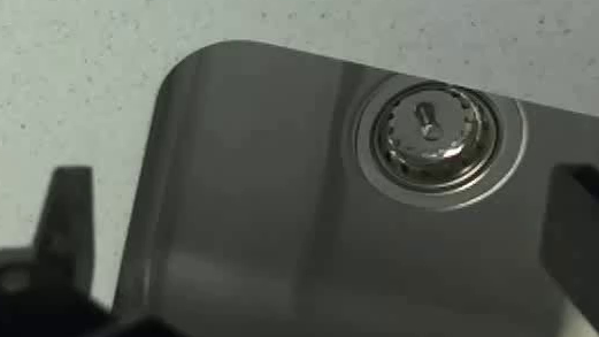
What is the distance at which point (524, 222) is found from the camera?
651 millimetres

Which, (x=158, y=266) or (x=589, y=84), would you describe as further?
(x=158, y=266)

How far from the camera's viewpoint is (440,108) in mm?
621

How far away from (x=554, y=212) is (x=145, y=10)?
270mm

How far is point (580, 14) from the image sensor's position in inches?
15.90

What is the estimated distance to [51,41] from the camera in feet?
1.324

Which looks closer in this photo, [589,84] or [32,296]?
[32,296]

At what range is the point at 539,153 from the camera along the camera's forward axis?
62.3 centimetres

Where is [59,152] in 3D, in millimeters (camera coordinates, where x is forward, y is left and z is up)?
(435, 127, 8)

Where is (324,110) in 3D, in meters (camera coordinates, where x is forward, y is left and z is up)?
(0.607, -0.016, 0.041)

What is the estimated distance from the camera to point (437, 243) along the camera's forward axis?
0.659 m

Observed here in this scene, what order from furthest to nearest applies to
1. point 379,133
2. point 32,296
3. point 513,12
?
point 379,133 → point 513,12 → point 32,296

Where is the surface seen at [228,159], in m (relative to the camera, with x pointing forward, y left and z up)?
(0.619, 0.053, 0.007)

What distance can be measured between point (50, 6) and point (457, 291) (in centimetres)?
40.7

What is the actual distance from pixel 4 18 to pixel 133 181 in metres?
0.110

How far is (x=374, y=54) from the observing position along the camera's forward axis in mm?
411

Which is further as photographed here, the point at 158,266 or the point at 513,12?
the point at 158,266

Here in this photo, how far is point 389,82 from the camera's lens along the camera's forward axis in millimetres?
600

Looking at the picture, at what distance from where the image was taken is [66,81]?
41.5 cm

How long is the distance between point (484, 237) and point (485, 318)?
2.79 inches

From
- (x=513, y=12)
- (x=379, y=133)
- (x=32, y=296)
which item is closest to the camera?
(x=32, y=296)

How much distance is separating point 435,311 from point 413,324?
20mm

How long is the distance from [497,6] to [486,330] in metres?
0.355
